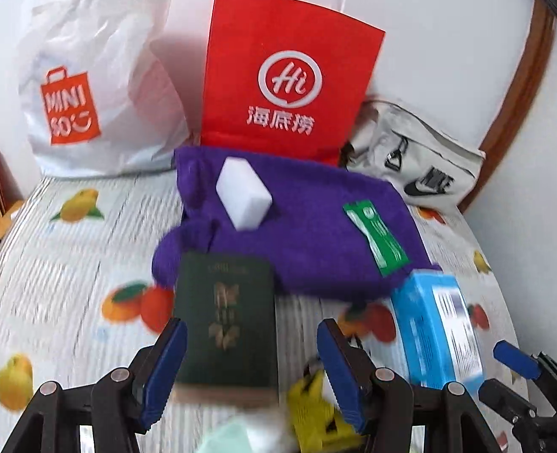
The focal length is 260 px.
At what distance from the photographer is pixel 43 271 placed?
0.657ft

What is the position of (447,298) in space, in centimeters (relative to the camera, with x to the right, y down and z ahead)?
(20.3, 7.7, 25.3)

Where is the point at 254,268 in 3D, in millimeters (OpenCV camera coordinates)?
(-20, 34, 209)

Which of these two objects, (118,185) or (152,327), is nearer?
(152,327)

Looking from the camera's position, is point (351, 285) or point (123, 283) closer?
point (123, 283)

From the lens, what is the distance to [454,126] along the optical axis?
1.704ft

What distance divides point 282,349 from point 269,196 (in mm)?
162

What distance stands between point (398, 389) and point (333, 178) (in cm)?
37.6

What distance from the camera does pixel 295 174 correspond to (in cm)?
39.9

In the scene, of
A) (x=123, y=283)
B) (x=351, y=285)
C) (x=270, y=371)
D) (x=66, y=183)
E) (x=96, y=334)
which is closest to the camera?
(x=270, y=371)

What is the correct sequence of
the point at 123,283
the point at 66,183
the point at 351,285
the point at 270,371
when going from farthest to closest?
1. the point at 66,183
2. the point at 351,285
3. the point at 123,283
4. the point at 270,371

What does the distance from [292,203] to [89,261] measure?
0.275 metres

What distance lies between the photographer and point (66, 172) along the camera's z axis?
0.935ft

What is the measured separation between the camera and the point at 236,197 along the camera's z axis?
0.291 metres

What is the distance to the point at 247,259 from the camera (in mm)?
213

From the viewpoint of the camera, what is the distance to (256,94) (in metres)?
0.328

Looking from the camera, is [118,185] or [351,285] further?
[118,185]

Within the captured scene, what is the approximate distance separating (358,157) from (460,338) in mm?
345

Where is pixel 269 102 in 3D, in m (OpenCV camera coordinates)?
(-0.009, -0.175, 0.338)

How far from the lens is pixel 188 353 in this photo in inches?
5.87

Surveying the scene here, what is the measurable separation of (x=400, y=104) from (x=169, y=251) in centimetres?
40.9

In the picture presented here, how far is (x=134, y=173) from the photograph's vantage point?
0.338 m

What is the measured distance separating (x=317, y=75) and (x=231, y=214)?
0.728 feet
